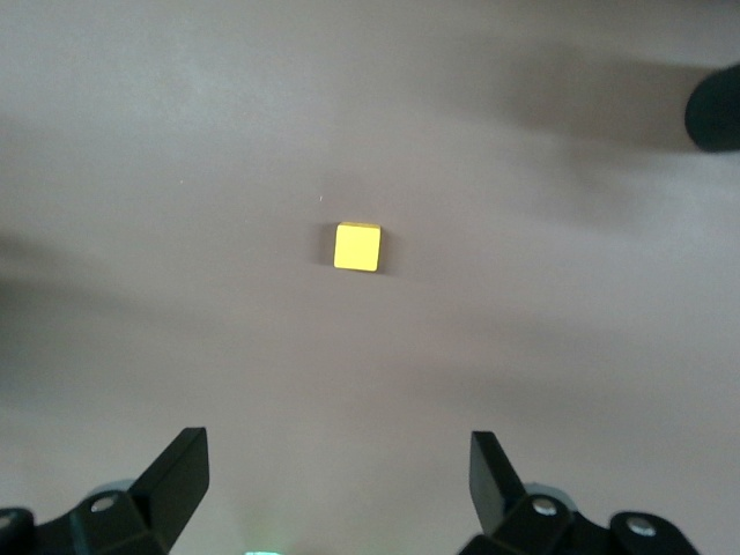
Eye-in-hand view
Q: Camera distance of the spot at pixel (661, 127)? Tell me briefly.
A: 52.4 cm or so.
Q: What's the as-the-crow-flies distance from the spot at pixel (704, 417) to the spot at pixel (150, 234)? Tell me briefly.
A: 76.9 cm
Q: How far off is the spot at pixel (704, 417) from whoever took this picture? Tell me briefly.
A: Around 59.7 cm.
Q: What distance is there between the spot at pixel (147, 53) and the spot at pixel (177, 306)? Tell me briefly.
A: Around 30.8 cm.
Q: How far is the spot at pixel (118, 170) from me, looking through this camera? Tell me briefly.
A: The camera is 54.9 cm from the spot at pixel (118, 170).
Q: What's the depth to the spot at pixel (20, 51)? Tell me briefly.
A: It's roughly 52.4 cm from the lens.
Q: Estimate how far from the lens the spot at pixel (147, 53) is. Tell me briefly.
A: Roughly 52.1 cm.
